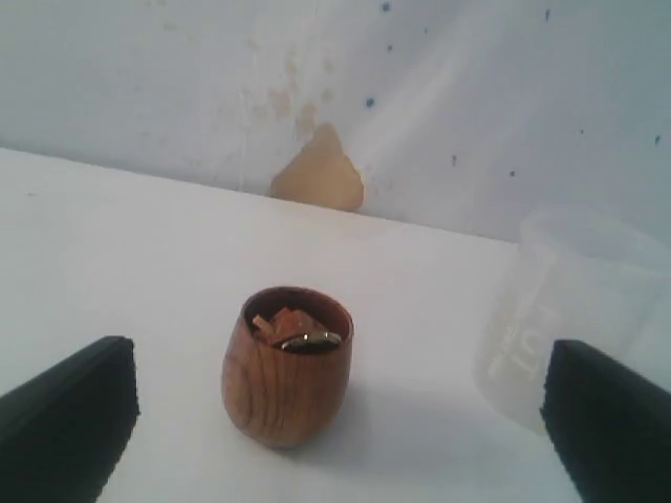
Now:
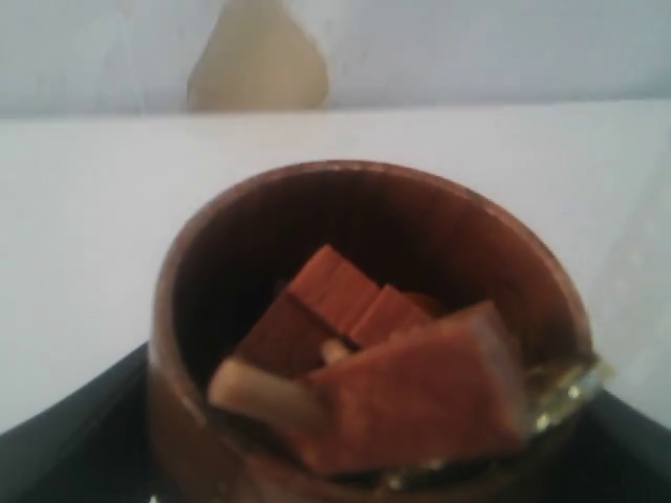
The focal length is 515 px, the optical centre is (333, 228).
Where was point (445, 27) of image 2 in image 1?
[445, 182]
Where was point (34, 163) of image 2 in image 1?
[172, 206]
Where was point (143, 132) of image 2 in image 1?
[238, 203]
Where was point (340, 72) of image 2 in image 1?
[371, 194]
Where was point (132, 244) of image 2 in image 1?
[222, 262]
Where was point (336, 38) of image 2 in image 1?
[373, 173]
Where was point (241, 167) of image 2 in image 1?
[294, 237]
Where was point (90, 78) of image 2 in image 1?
[216, 164]
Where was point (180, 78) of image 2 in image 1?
[270, 176]
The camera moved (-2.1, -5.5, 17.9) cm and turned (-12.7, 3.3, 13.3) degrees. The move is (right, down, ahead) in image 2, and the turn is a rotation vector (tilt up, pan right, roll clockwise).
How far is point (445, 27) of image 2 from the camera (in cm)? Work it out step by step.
Same point in image 1: (445, 182)
Lens distortion: small
Without the rotation = (445, 182) rotated by (12.7, -3.3, -13.3) degrees = (392, 42)
Disparity in x = 392 − 445 = -53 px
Pixels from centre = 392 − 333 = 59 px
Depth = (focal length × move right − pixels from centre × move ahead) ÷ disparity = (515 × (-2.1) − 59 × 17.9) ÷ (-53) = (-1081.5 − 1056.1) ÷ (-53) = -2137.6 ÷ (-53) = 40.3 cm
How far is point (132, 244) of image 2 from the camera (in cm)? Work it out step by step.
Same point in image 1: (222, 262)
Lens distortion: small
Without the rotation = (222, 262) rotated by (12.7, -3.3, -13.3) degrees = (188, 177)
Disparity in y = 177 − 244 = -67 px
Pixels from centre = 177 − 228 = -51 px
Depth = (focal length × move down − pixels from centre × move ahead) ÷ disparity = (515 × (-5.5) − (-51) × 17.9) ÷ (-67) = (-2832.5 − (-912.9)) ÷ (-67) = -1919.6 ÷ (-67) = 28.7 cm
